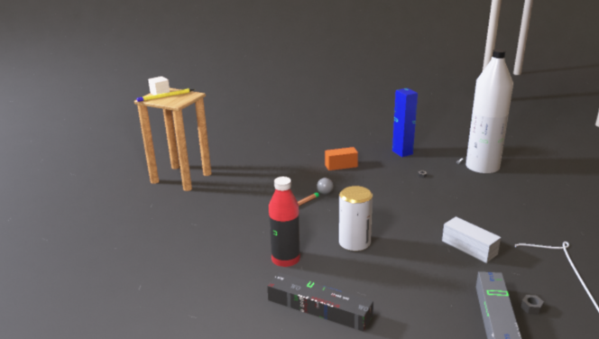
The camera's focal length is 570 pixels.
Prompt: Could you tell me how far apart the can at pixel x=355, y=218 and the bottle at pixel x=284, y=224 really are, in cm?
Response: My estimate is 14.7 centimetres.

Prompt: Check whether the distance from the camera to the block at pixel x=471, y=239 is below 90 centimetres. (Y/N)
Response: N

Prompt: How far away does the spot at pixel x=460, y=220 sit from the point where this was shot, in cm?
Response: The depth is 118.4 centimetres.

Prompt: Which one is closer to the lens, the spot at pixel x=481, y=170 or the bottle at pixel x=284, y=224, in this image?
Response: The bottle at pixel x=284, y=224 is in front.

